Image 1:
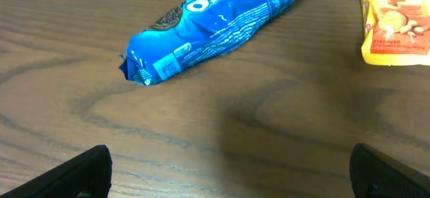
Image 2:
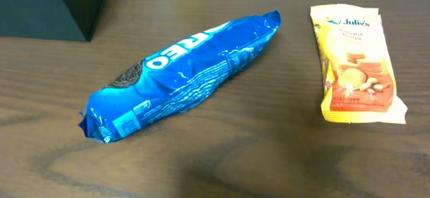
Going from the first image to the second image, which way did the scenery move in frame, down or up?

Down.

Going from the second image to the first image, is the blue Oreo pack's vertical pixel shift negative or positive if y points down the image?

Negative.

